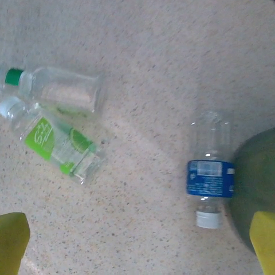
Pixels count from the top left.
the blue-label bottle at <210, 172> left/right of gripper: right
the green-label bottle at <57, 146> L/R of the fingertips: left
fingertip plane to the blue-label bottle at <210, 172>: 17.4 cm
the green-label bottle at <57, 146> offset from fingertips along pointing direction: 18.3 cm
